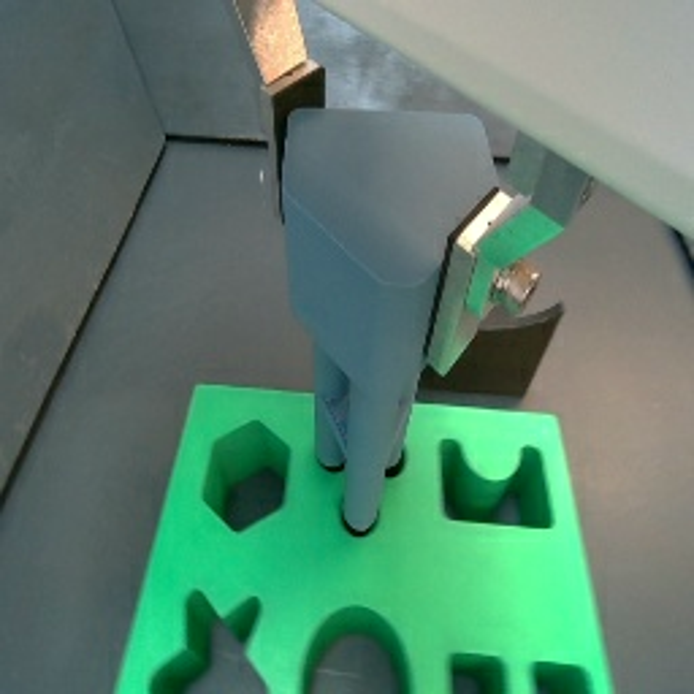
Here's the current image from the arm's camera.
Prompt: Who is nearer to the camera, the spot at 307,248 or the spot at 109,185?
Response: spot at 307,248

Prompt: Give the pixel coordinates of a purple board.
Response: Not in frame.

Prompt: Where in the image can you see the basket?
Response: Not in this picture.

